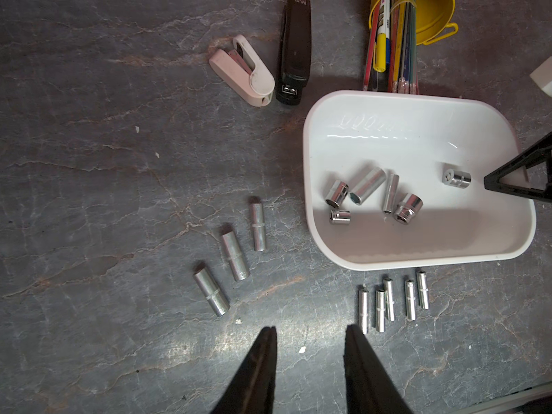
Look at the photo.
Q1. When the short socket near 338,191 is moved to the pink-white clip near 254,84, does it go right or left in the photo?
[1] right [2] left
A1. 2

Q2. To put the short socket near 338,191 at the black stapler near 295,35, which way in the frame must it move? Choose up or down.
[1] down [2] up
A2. 2

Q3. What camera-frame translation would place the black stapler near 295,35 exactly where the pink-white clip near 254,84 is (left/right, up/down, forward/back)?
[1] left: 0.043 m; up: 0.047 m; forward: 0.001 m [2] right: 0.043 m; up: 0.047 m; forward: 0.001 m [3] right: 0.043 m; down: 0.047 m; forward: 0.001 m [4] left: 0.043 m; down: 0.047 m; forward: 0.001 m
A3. 4

